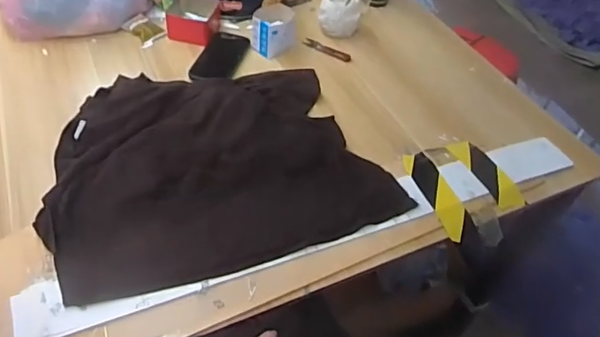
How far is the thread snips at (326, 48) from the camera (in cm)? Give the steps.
Endpoints: (303, 40), (351, 60)
Actual size ≈ 11.4 cm
Size in pixels = √((351 − 303)² + (60 − 40)²) = 52 px
Focal length ≈ 490 px
Distance from the camera = focal length × actual size / size in pixels = 490 × 11.4 / 52 = 107.4 cm
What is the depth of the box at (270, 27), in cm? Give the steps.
Endpoints: (272, 4), (272, 58)
Actual size ≈ 11.3 cm
Size in pixels = 58 − 4 = 54 px
Distance from the camera = focal length × actual size / size in pixels = 490 × 11.3 / 54 = 102.5 cm
